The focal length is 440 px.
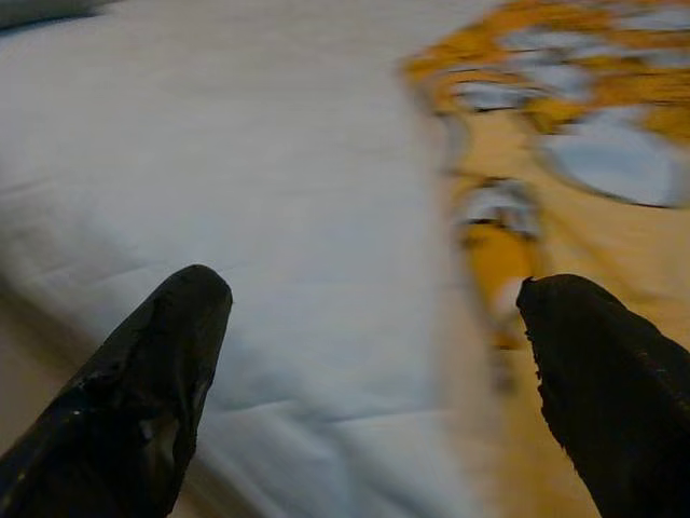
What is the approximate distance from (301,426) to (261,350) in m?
0.06

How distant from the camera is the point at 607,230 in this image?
0.29 metres

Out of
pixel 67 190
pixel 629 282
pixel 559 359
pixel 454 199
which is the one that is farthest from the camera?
pixel 67 190

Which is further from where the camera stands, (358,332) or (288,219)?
(288,219)

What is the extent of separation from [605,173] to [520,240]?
12.3 cm

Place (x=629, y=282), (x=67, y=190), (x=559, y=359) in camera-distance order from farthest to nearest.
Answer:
1. (x=67, y=190)
2. (x=629, y=282)
3. (x=559, y=359)

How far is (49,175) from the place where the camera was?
19.30 inches

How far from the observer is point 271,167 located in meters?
0.45

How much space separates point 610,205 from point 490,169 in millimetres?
89

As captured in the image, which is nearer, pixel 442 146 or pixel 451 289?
pixel 451 289

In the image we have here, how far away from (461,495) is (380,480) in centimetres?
4.5

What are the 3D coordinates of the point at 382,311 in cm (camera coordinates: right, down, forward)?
(2.7, 4.0, 30.5)

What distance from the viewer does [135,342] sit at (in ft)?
0.22

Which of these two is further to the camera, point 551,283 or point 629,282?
point 629,282

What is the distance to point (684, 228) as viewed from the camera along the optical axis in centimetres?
30.3

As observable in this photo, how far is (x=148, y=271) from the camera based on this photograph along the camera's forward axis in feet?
1.23

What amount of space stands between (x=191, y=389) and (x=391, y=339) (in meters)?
0.22

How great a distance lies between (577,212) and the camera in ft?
0.99

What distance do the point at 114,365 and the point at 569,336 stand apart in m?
0.08

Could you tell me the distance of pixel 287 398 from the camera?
0.28m

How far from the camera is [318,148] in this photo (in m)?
0.48

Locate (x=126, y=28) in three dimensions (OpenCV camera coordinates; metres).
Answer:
(-0.443, -0.459, 0.889)

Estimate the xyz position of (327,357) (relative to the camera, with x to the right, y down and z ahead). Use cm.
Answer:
(-1.1, 6.8, 28.6)
